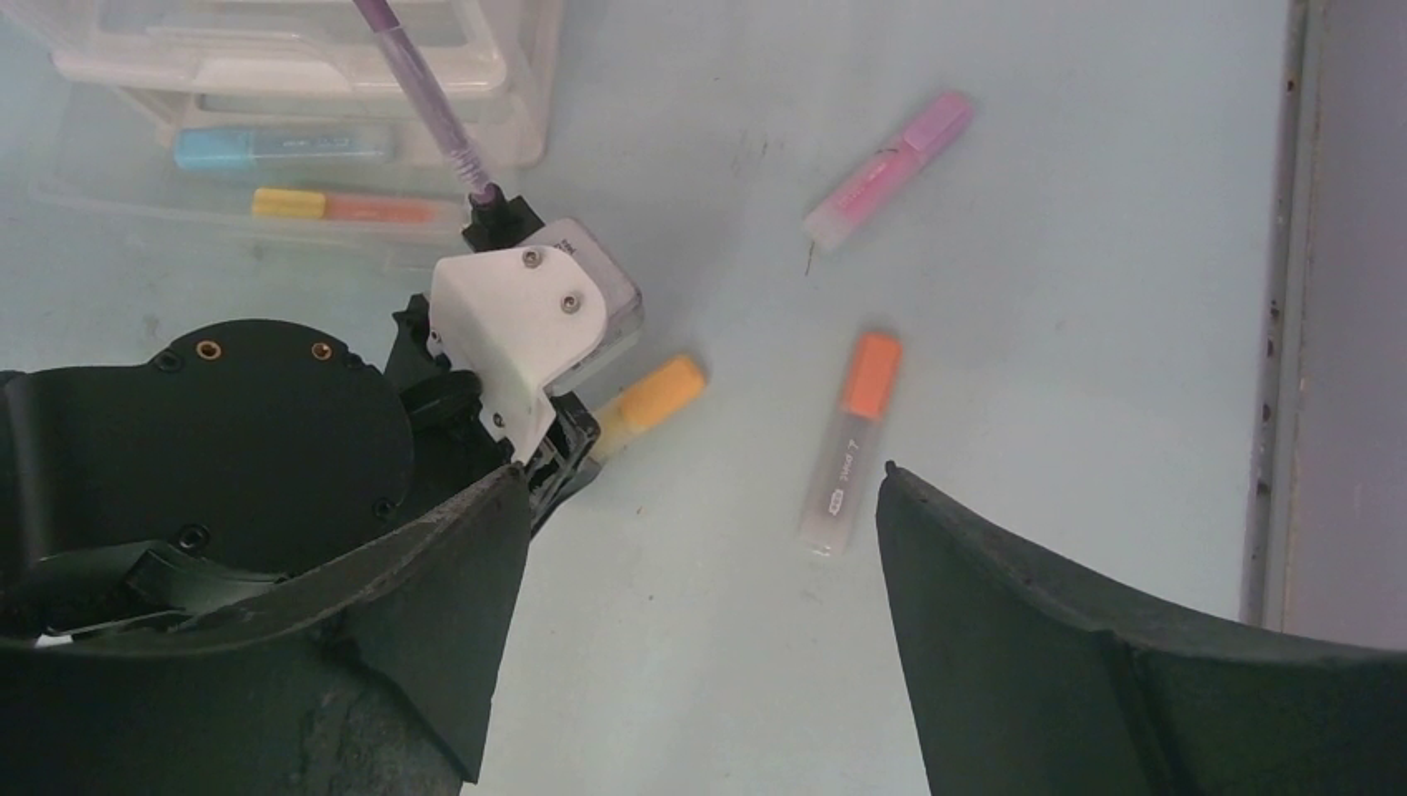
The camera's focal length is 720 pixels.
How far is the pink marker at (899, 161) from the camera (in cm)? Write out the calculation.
Actual size ≈ 11.9 cm
Opposite edges: (814, 239), (968, 99)
Size in the image = sqrt((968 - 814)^2 + (239 - 99)^2) = 208 px
Depth = focal length * actual size / size in the image = 720 * 11.9 / 208 = 41.2 cm
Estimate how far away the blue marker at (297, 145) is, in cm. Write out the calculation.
Actual size ≈ 11.9 cm
Opposite edges: (173, 151), (393, 142)
Size in the image = sqrt((393 - 173)^2 + (151 - 142)^2) = 220 px
Depth = focal length * actual size / size in the image = 720 * 11.9 / 220 = 38.9 cm
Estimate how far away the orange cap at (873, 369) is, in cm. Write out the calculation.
Actual size ≈ 4.3 cm
Opposite edges: (861, 414), (882, 336)
Size in the image = sqrt((882 - 861)^2 + (414 - 336)^2) = 81 px
Depth = focal length * actual size / size in the image = 720 * 4.3 / 81 = 38.2 cm
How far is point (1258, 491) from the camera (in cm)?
36.2
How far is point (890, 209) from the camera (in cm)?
40.1
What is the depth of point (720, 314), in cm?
39.2
